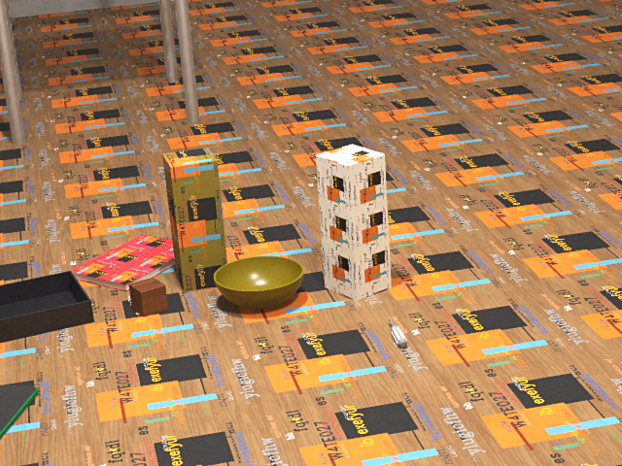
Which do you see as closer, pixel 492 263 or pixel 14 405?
pixel 14 405

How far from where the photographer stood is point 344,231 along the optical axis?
194.0 cm

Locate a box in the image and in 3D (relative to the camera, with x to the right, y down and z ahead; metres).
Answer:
[354,221], at (0.063, -0.016, 1.924)

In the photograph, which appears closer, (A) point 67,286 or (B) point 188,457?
(B) point 188,457

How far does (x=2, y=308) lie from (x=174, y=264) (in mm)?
285

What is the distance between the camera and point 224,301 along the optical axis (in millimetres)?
2000

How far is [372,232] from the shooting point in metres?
1.951

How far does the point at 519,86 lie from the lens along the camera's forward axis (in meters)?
3.019

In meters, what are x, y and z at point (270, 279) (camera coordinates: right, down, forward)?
(-0.062, 0.070, 2.029)

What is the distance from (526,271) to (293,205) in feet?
1.682

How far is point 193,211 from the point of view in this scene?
78.79 inches

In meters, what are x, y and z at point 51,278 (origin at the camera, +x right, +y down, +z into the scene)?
(-0.401, 0.070, 2.053)

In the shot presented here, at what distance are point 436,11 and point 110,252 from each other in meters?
1.925

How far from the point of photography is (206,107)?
3.038 metres

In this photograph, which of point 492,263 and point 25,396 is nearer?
point 25,396

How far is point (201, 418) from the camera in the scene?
1663 mm

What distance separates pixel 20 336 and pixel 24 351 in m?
0.048

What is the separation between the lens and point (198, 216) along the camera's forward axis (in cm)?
200.6
